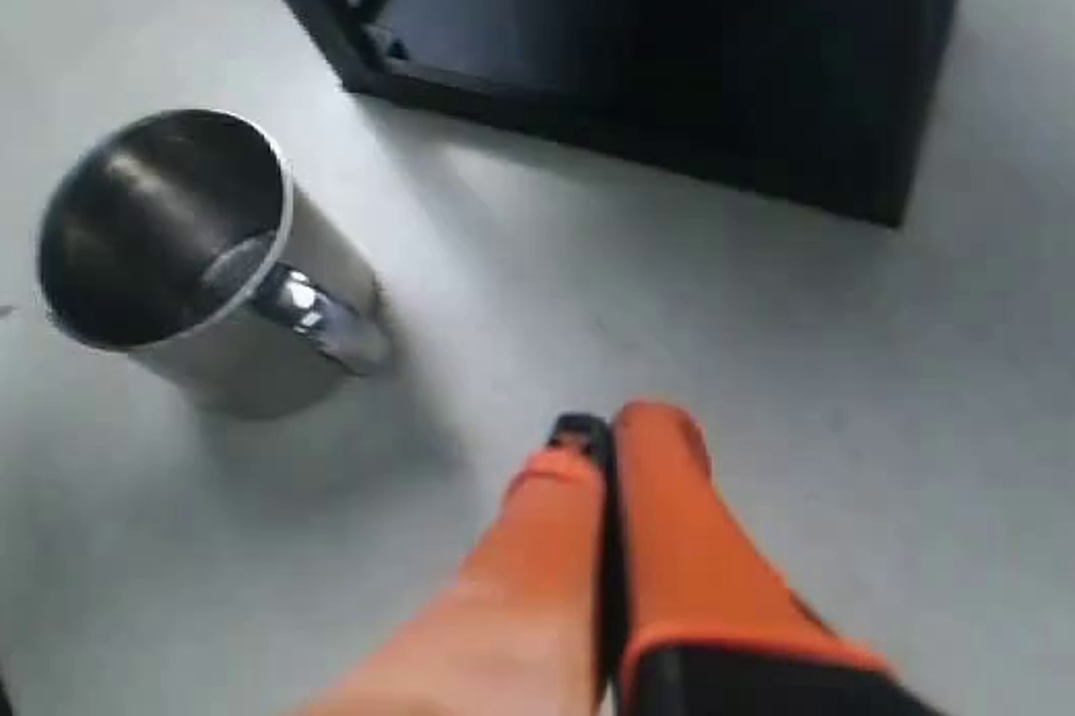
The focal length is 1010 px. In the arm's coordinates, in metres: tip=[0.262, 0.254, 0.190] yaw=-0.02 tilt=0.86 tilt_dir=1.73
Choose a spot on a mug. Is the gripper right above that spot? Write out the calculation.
Mug: pixel (180, 261)
Going straight down, the gripper lands at: (745, 653)
Error right in the image: about -0.200 m
Error up in the image: about 0.135 m
Image right, in the arm's axes = (cos(yaw), sin(yaw)) = (cos(-0.02), sin(-0.02)) = (1.000, -0.020)
Image up, in the arm's axes = (-sin(yaw), cos(yaw)) = (0.020, 1.000)
Move = error right * image right + error up * image up = -0.200 * (1.000, -0.020) + 0.135 * (0.020, 1.000) = (-0.197, 0.139) m
Target = tip + move = (0.262, 0.254) + (-0.197, 0.139) = (0.065, 0.393) m
Distance to move = sqrt((-0.197)^2 + 0.139^2) = 0.241 m
Lined up (within 0.02 m)? 0.241 >= 0.02, so no
